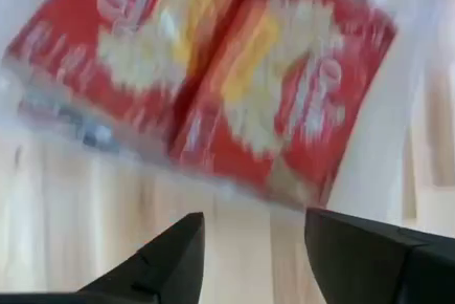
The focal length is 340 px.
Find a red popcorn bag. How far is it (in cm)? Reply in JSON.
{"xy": [109, 51], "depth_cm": 19.4}
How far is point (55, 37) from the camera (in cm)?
18.9
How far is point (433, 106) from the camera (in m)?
0.32
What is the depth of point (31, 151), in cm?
24.9
